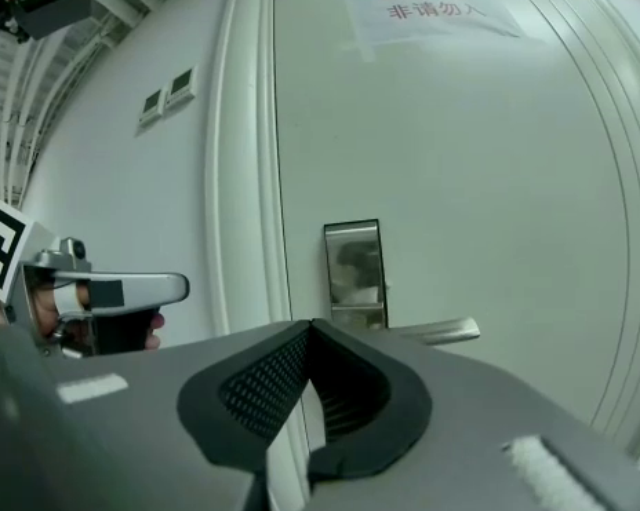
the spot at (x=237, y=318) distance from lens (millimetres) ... 282
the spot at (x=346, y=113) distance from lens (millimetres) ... 236
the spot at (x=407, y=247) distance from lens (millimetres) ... 235
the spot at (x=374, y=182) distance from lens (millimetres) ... 238
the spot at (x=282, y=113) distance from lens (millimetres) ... 259
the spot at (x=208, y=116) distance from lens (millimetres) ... 259
